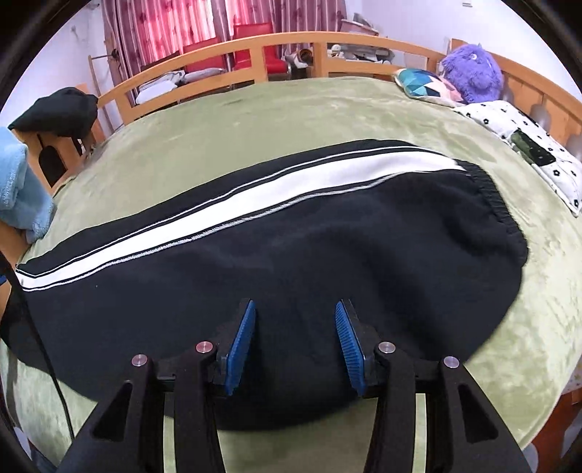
<question>Compute the depth of the green bed at (327,116) in camera coordinates. (in centimetres) Leave out the unit.</question>
<answer>47.9</answer>
